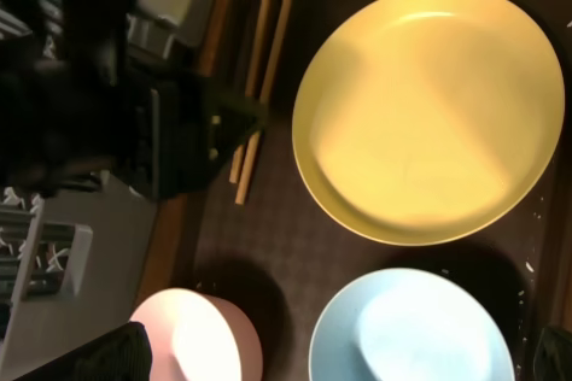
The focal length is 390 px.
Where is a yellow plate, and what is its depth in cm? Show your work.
Position in the image: (429, 112)
Edge pixels: (293, 122), (561, 122)
Size in pixels = 561 - 293 = 268 px
Actual size ≈ 18.4 cm
Distance from the camera = focal length · actual size / size in pixels = 390 · 18.4 / 268 = 26.8 cm
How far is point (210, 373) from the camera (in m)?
0.328
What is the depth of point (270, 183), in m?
0.329
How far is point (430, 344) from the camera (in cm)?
26.1
